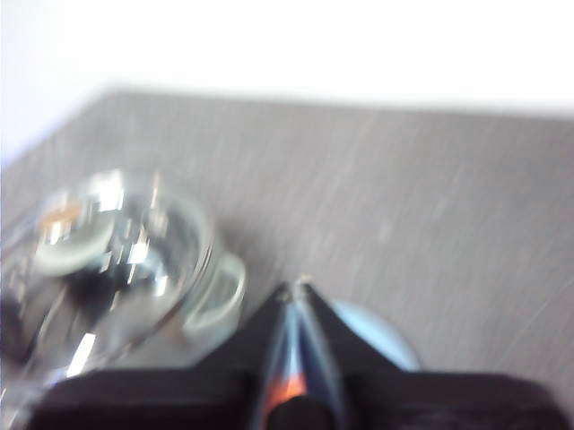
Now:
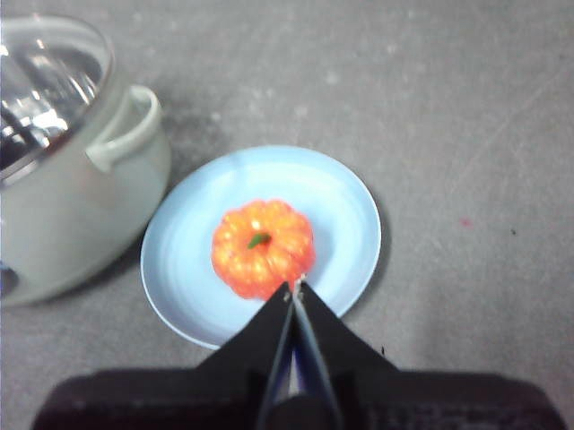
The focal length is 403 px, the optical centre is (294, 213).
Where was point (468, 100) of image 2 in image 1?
[510, 273]
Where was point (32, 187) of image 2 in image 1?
[141, 354]
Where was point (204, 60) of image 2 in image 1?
[273, 202]
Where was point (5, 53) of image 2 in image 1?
[120, 208]
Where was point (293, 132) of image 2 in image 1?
[347, 284]
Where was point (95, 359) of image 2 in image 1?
out of view
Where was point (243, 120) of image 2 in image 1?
[303, 266]
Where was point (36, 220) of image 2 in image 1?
hidden
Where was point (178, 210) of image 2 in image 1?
hidden
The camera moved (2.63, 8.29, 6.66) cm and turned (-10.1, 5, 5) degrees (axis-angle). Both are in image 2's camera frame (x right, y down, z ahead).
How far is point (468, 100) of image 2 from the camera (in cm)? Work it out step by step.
Same point in image 1: (510, 273)
Lens distortion: small
With the camera's turn undone = (510, 273) rotated by (10.1, -5, -5) degrees = (467, 184)
Shift in y = 184 - 100 = 84 px
Pixels from centre = 184 - 213 = -29 px
Depth = (focal length * move down - pixels from centre * move ahead) / shift = (403 * 8.29 - (-29) * 6.66) / 84 = (3340.87 - (-193.14)) / 84 = 3534.01 / 84 = 42.1 cm
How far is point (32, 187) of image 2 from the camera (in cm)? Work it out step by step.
Same point in image 1: (141, 354)
Lens distortion: small
With the camera's turn undone = (141, 354) rotated by (10.1, -5, -5) degrees = (118, 296)
Shift in y = 296 - 187 = 109 px
Pixels from centre = 296 - 213 = 83 px
Depth = (focal length * move down - pixels from centre * move ahead) / shift = (403 * 8.29 - 83 * 6.66) / 109 = (3340.87 - 552.78) / 109 = 2788.09 / 109 = 25.6 cm
